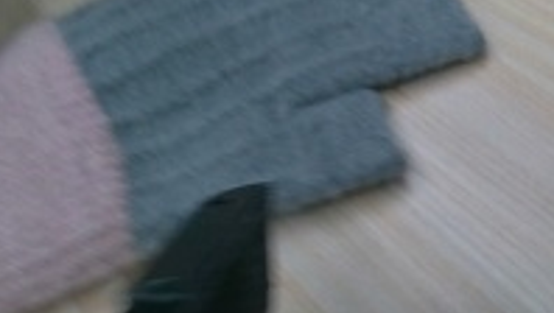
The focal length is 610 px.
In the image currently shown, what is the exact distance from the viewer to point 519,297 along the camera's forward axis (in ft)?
0.407

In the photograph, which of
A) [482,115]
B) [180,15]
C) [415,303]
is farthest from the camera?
[180,15]

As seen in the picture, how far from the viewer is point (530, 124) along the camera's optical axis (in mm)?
146

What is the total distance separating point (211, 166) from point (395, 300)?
0.186ft

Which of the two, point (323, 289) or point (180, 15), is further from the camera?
point (180, 15)

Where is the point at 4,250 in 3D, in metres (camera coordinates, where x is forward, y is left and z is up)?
(0.154, 0.062, -0.022)

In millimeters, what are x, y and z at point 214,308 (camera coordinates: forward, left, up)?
(71, 7, -17)

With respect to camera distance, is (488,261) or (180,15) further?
(180,15)

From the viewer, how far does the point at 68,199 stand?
0.155m

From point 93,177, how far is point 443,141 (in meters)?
0.085

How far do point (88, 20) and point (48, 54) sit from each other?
0.047 feet

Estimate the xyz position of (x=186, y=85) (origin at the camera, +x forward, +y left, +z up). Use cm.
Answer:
(16.7, 2.3, 1.8)

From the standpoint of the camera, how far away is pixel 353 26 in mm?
171

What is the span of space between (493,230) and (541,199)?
14 millimetres

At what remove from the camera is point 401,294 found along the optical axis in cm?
13.2

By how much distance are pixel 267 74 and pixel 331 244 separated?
5.1cm

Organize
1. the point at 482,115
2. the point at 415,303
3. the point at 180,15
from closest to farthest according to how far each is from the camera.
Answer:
1. the point at 415,303
2. the point at 482,115
3. the point at 180,15

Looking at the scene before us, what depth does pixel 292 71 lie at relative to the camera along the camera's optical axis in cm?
16.6

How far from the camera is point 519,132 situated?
0.476 feet

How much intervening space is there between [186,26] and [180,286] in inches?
4.46

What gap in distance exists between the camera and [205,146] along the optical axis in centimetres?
16.0

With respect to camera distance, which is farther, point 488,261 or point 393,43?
point 393,43

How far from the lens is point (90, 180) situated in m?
0.156
